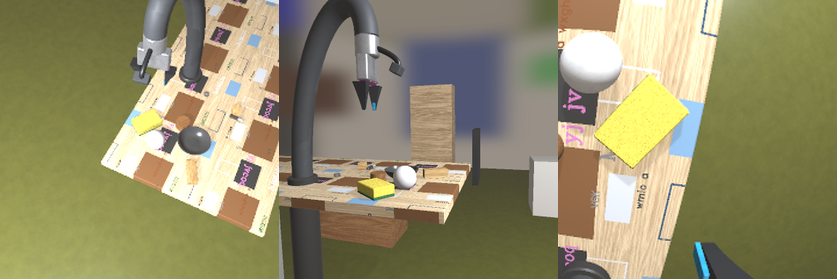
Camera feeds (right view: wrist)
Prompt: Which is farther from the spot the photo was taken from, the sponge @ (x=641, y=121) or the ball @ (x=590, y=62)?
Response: sponge

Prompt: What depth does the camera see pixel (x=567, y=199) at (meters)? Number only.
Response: 0.314

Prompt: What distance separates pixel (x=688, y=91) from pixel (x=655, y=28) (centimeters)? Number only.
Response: 8.6

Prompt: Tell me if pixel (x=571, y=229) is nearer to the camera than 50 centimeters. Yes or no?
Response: yes

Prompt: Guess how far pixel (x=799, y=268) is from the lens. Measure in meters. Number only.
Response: 1.741

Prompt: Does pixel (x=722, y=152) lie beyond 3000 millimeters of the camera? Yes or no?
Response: no

